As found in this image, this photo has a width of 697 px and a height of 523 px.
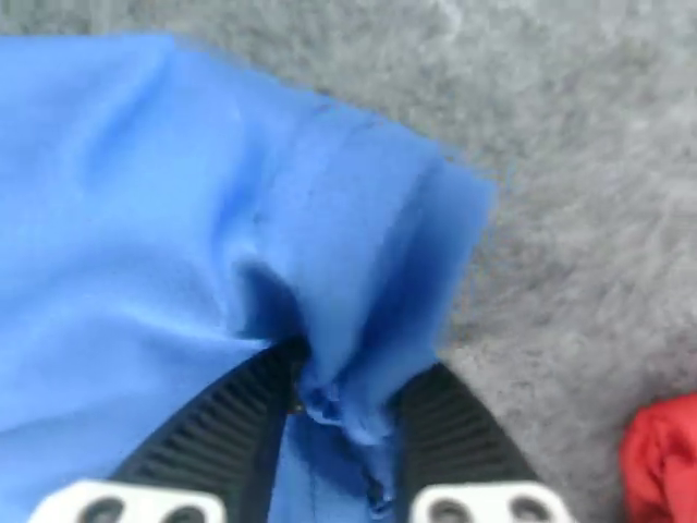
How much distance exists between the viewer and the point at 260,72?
0.09 meters

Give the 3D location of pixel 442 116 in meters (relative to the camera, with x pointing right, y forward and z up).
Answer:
(0.015, 0.090, 0.027)

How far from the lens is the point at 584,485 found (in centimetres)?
12.7

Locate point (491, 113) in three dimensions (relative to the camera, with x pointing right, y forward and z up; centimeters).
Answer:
(2.4, 9.0, 2.7)

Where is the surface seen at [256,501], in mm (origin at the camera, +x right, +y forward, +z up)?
(-18, 86, -42)

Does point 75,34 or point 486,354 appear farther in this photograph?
point 486,354

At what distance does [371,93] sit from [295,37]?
0.02 meters

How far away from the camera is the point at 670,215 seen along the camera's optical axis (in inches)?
3.83

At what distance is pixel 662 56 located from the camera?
0.280 feet

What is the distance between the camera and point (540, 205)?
0.10 m

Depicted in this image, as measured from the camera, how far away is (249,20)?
84mm

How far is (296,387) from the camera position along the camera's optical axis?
0.11m

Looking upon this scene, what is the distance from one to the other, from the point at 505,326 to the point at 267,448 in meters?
0.06

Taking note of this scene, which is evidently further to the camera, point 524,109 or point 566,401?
point 566,401

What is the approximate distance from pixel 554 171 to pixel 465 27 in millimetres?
31

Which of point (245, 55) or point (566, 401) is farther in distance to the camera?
point (566, 401)

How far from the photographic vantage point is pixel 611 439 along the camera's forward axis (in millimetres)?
120

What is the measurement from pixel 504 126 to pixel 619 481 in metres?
0.10

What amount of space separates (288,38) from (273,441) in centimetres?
7.5

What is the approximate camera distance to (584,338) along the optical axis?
0.11 m

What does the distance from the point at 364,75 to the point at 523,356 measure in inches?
2.74
